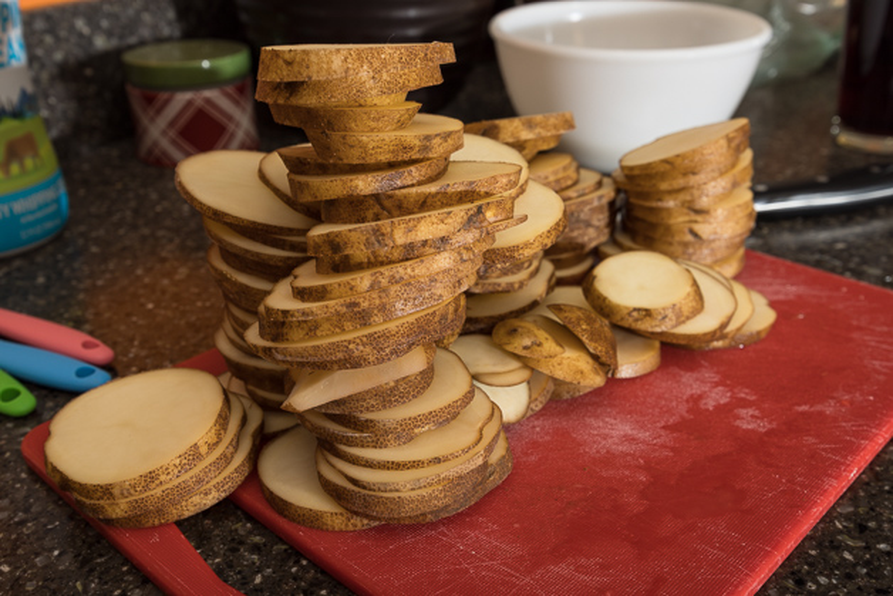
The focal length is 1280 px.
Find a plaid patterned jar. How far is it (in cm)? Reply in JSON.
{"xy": [189, 98], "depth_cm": 85.6}
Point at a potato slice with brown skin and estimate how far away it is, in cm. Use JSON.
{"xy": [364, 340], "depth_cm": 47.9}
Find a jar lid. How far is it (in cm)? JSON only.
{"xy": [186, 63], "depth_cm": 84.1}
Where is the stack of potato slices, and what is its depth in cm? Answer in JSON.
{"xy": [378, 290], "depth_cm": 47.8}
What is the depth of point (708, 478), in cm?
53.4
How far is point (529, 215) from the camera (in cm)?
56.3
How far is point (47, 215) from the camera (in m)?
0.74
